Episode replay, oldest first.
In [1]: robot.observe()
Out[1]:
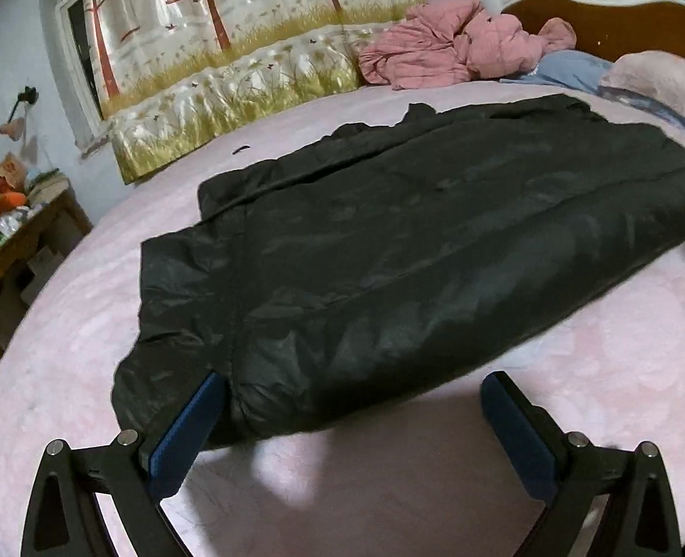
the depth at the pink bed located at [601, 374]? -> 3.6 in
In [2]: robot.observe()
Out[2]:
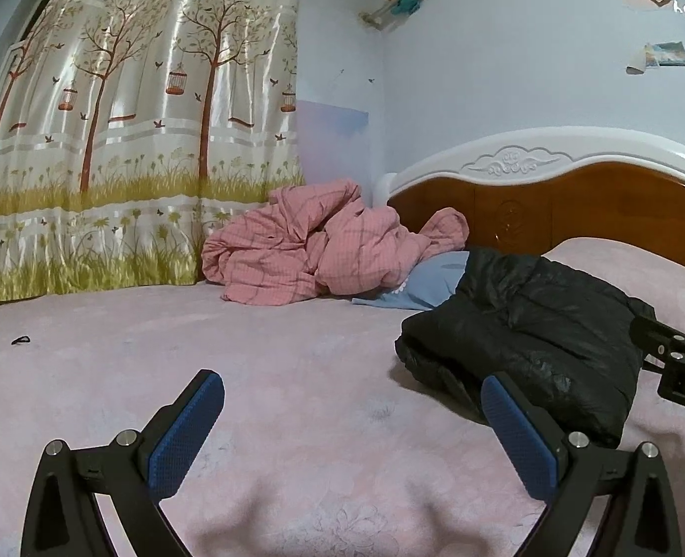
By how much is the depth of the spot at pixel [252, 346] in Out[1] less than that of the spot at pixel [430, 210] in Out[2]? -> 42.0 in
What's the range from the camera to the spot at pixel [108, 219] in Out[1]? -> 31.1 in
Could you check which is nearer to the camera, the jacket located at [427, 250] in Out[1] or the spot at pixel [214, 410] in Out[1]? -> the spot at pixel [214, 410] in Out[1]
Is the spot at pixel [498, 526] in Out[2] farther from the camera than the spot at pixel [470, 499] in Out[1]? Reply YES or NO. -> YES
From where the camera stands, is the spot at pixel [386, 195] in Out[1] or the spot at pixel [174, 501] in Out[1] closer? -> the spot at pixel [174, 501] in Out[1]
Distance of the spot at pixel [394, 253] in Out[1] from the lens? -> 5.1 in
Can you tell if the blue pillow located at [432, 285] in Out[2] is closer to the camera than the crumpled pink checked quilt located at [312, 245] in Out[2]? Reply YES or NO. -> YES
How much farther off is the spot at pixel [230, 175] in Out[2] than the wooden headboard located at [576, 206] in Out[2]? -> 17.2 in
